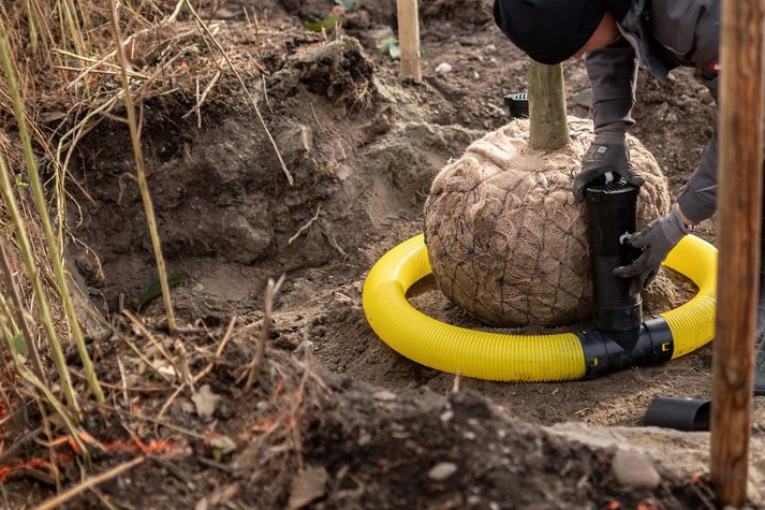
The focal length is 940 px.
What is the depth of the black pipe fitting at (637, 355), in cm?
283.8
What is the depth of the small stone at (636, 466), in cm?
181.7
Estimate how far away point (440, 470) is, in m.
1.77
